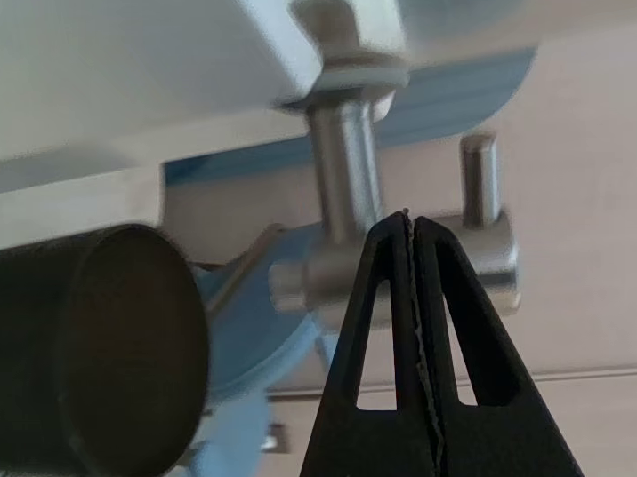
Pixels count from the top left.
The cup at (7, 349) is at a depth of 6 inches.
The spot at (54, 250) is at a depth of 7 inches.
The spot at (523, 176) is at a depth of 40 inches.
